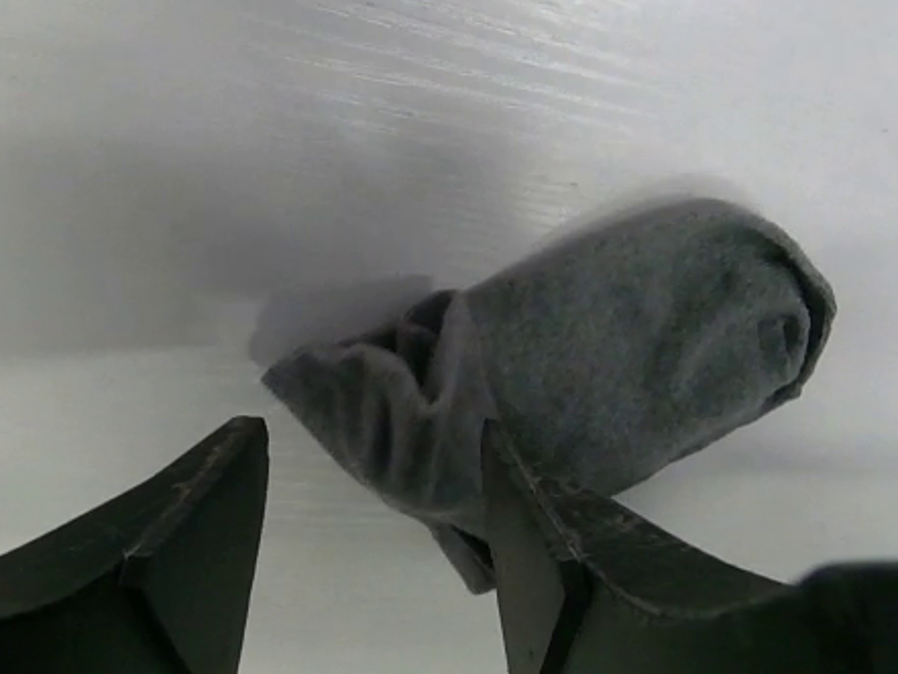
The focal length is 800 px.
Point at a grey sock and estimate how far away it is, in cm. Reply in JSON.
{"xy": [646, 337], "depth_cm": 19.6}
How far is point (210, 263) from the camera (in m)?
0.16
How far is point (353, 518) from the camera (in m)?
0.20
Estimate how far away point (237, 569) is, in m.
0.12
